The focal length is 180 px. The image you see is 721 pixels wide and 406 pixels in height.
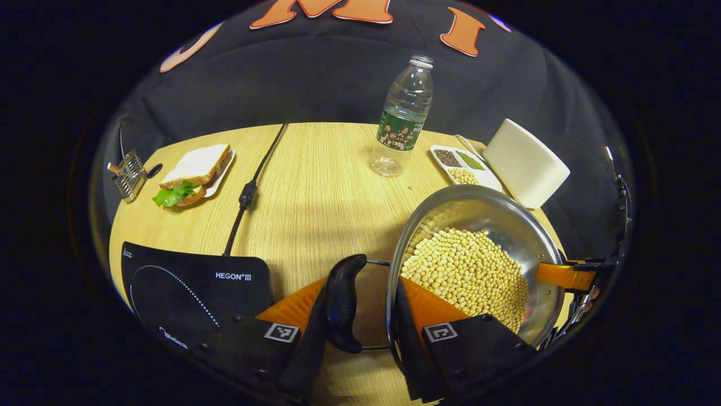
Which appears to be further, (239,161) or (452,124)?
(452,124)

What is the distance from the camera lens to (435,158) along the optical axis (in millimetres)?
331

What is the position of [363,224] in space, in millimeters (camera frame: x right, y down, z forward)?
(5, 25, 217)

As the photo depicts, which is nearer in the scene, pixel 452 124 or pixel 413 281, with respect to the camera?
pixel 413 281

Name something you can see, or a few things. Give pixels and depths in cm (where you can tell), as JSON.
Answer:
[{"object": "pot", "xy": [479, 237], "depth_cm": 20.4}, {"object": "water bottle", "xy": [403, 118]}, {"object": "black cooktop", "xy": [191, 287]}, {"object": "wooden table", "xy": [315, 186], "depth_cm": 24.7}, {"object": "sandwich", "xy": [194, 171]}, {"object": "black handle", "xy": [342, 301], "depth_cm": 10.2}]

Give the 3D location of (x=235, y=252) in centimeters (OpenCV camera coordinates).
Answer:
(-13.8, 5.9, 16.0)

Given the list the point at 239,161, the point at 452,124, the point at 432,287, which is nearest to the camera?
the point at 432,287

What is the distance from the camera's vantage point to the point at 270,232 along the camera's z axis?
188 mm

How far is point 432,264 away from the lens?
6.94 inches

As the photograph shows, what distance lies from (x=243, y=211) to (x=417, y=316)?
0.199 metres

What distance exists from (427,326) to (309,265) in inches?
5.34

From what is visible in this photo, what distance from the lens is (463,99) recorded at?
16.57 inches

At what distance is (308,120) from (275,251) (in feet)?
1.317

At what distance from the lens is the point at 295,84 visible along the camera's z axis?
32.1 centimetres

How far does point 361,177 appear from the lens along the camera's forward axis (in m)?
0.273

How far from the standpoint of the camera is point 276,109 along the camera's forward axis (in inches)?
14.39

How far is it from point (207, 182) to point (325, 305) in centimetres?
24.1

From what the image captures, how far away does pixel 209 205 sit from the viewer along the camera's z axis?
0.626 ft
